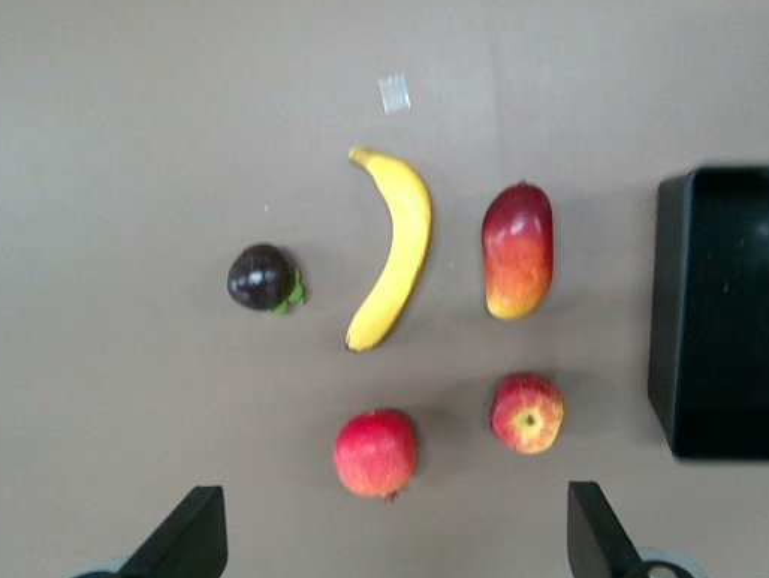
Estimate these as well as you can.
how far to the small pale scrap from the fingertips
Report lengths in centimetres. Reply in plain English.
I estimate 43.4 cm.
